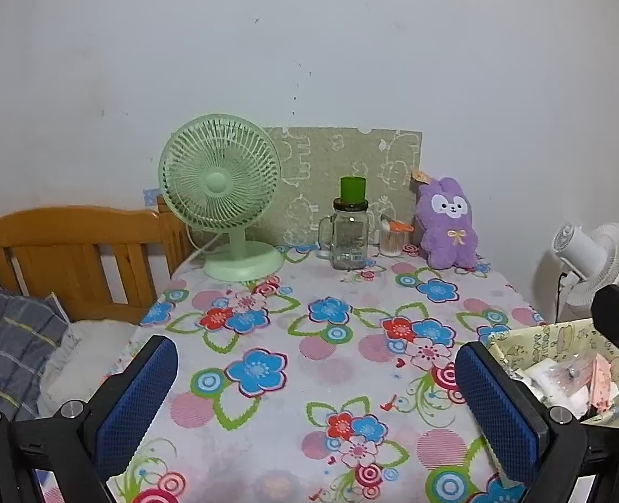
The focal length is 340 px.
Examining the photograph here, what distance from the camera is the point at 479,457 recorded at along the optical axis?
280mm

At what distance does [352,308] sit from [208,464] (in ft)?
1.171

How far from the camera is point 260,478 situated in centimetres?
27.9

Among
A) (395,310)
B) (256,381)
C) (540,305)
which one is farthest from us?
(540,305)

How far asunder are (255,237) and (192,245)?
6.53 inches

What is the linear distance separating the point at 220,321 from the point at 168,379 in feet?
1.481

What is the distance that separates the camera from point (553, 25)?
58.4 cm

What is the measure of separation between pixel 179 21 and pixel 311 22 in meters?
0.316

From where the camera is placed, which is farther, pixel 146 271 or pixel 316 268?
pixel 146 271

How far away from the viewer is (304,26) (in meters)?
0.631

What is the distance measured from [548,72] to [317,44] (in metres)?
0.640

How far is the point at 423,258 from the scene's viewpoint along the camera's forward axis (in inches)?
29.49

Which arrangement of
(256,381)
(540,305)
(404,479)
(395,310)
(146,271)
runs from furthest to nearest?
(540,305) > (146,271) > (395,310) > (256,381) > (404,479)

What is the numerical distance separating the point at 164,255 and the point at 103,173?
28.2 cm

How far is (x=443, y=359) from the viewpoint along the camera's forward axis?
436 mm

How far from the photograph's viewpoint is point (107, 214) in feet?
2.481

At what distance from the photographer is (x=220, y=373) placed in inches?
16.63

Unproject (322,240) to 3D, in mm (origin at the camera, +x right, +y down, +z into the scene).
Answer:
(33, -28, 828)

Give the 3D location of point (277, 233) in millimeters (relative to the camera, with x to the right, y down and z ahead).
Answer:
(-79, -45, 827)

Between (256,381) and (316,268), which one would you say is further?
(316,268)

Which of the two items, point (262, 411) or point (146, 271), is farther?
point (146, 271)

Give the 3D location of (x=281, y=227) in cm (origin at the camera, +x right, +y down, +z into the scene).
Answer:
(-6.9, -5.9, 82.3)

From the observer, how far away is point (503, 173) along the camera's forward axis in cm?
76.5
